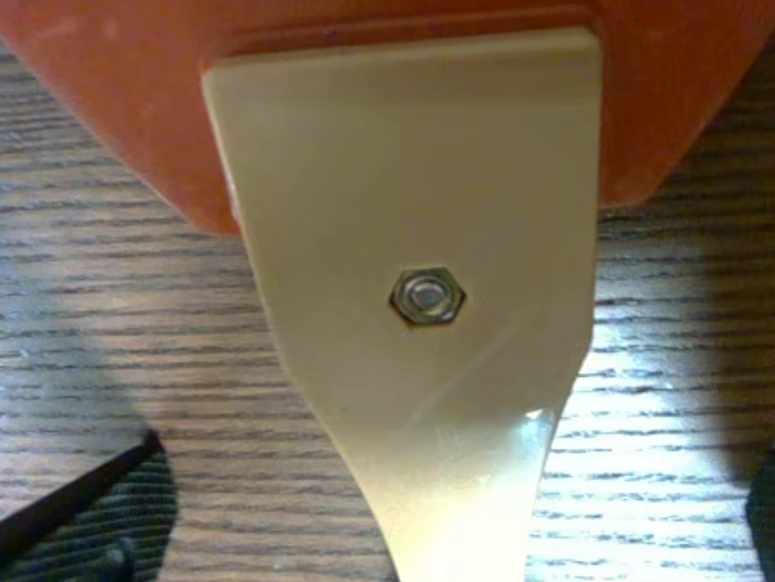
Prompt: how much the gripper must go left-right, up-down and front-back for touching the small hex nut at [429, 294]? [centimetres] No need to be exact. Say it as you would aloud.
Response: Zero centimetres to the left, four centimetres up and two centimetres back

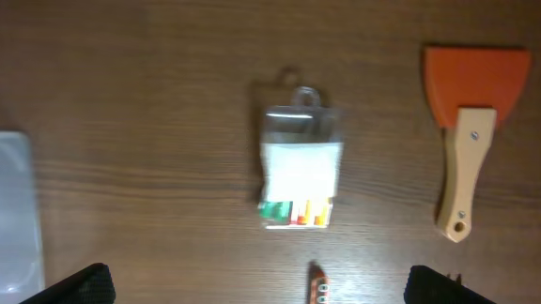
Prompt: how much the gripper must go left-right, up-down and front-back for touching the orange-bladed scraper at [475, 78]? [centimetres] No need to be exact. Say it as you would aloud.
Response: Twenty centimetres to the right, three centimetres up and twenty-two centimetres forward

